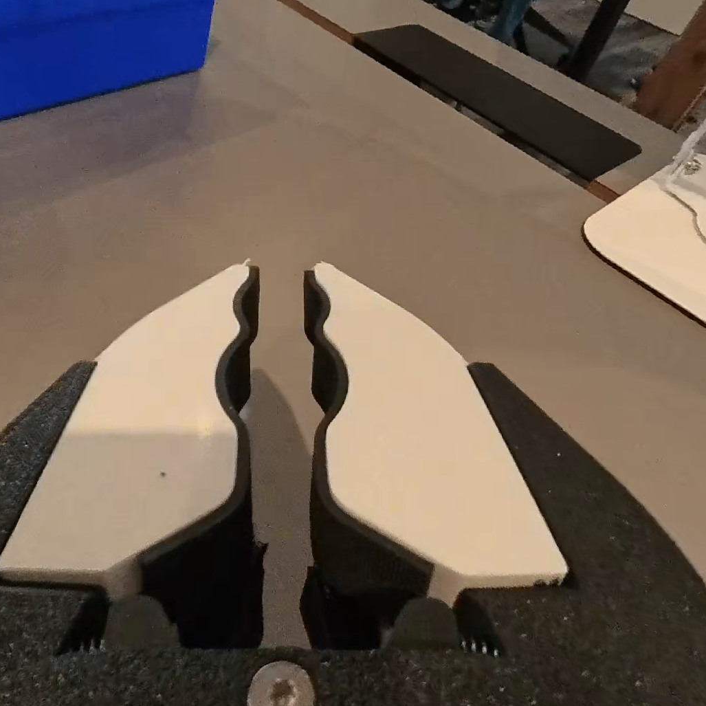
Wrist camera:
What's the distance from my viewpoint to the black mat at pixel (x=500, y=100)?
0.480 m.
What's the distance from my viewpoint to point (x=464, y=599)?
0.065 m.
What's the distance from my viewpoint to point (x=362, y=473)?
0.076 m.
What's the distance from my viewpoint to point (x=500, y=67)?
0.532 m.
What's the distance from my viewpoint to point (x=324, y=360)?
0.099 m.
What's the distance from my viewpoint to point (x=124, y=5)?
0.303 m.
